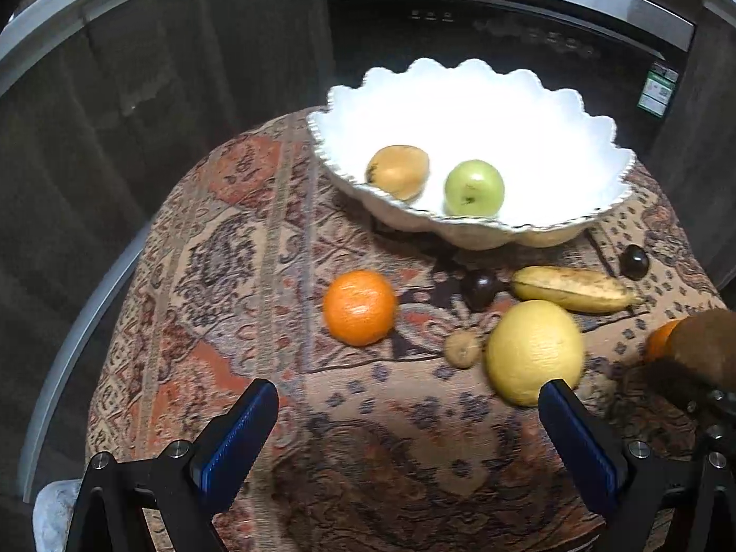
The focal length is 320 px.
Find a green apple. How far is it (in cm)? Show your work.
Position in the image: (474, 188)
Edge pixels: (444, 187), (504, 187)
Apparent span = 504 - 444 = 60 px
Actual span ~ 4.4 cm
Distance from the camera = focal length * actual span / apparent span = 320 * 4.4 / 60 = 23.5 cm
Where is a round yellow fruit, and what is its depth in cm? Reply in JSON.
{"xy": [536, 345], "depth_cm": 14.9}
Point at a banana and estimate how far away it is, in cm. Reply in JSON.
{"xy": [579, 290], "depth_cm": 19.4}
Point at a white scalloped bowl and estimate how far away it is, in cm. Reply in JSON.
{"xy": [562, 167], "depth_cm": 27.6}
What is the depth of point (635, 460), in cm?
5.9
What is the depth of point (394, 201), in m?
0.178
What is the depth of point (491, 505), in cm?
14.4
